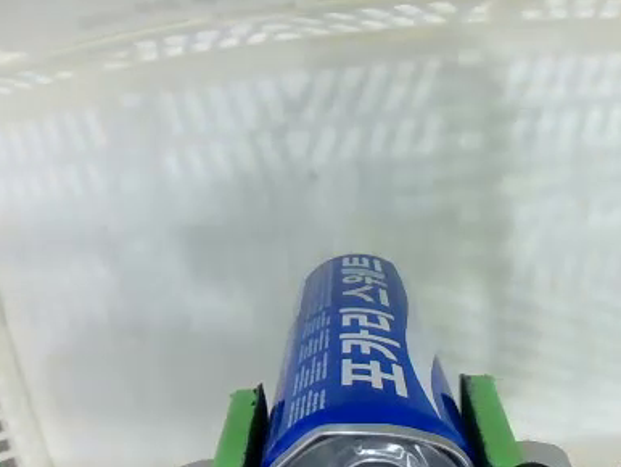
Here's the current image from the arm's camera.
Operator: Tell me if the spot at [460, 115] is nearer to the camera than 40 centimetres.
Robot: Yes
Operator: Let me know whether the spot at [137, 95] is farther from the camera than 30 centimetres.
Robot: No
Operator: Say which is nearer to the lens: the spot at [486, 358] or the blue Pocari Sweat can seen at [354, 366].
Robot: The blue Pocari Sweat can seen at [354, 366]
